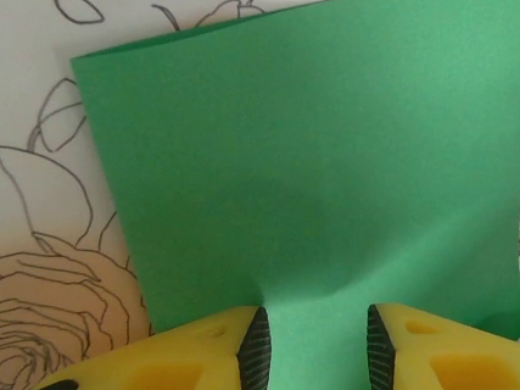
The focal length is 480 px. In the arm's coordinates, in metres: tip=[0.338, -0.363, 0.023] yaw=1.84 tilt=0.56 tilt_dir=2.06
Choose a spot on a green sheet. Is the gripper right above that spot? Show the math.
Green sheet: at (312, 162)
Going straight down, the gripper lands at: (303, 310)
Error right in the image ~ 0.003 m
Error up in the image ~ 0.032 m
Image right, in the arm's axes = (cos(yaw), sin(yaw)) = (cos(1.84), sin(1.84)) = (-0.266, 0.964)
Image up, in the arm's axes = (-sin(yaw), cos(yaw)) = (-0.964, -0.266)
Move = error right * image right + error up * image up = 0.003 * (-0.266, 0.964) + 0.032 * (-0.964, -0.266) = (-0.032, -0.006) m
Target = tip + move = (0.338, -0.363) + (-0.032, -0.006) = (0.306, -0.369) m
Distance to move = sqrt((-0.032)**2 + (-0.006)**2) = 0.033 m
Lined up (within 0.02 m)? 0.033 >= 0.02, so no
